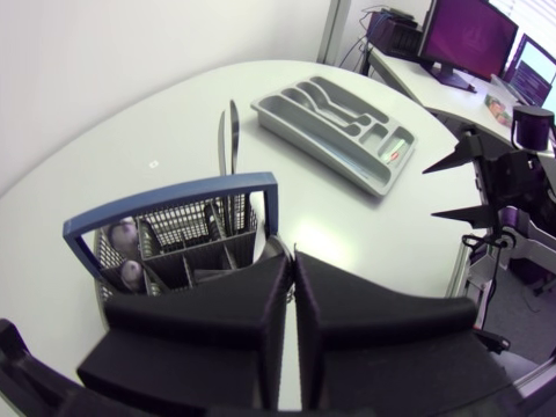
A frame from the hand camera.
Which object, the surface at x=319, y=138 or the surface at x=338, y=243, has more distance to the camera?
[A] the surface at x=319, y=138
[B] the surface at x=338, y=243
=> A
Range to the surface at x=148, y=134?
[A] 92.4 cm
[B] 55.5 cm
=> B
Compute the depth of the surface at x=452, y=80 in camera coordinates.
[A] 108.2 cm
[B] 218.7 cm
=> A
